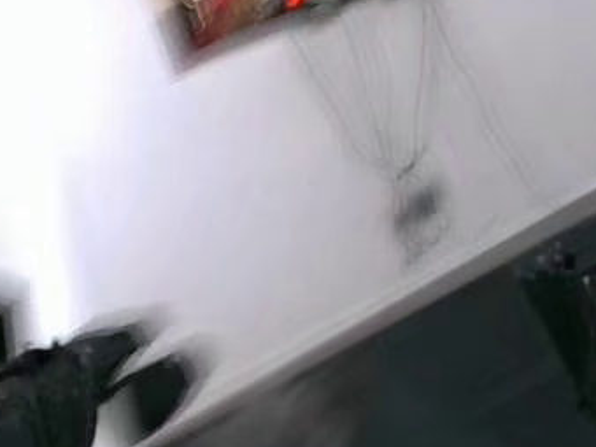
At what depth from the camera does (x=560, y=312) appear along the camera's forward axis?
9.6cm

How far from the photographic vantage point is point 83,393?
3.69 inches

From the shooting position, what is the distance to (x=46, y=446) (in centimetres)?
8.2

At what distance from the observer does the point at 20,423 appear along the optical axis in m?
0.077

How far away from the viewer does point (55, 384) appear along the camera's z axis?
0.285ft
